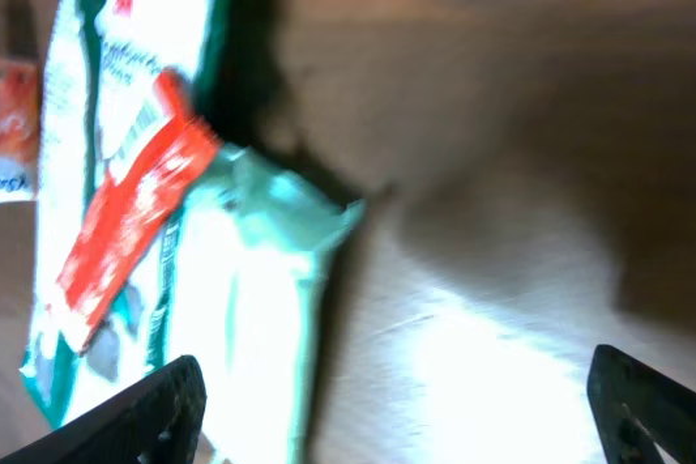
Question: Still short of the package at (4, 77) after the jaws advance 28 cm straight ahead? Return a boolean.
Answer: False

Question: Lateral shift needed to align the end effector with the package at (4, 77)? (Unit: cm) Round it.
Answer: The lateral move that lines the hand up with the package at (4, 77) is 19 cm left.

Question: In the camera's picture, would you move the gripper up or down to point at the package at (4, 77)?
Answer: For the jaws to point directly at the package at (4, 77), the camera frame direction is up.

